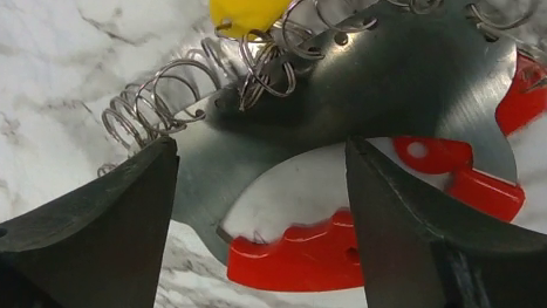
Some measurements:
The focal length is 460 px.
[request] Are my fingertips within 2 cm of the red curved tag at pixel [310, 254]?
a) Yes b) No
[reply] b
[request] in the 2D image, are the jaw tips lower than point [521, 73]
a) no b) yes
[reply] b
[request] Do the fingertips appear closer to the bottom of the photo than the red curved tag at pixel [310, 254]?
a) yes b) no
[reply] b
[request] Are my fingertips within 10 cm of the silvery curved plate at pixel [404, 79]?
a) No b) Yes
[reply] b
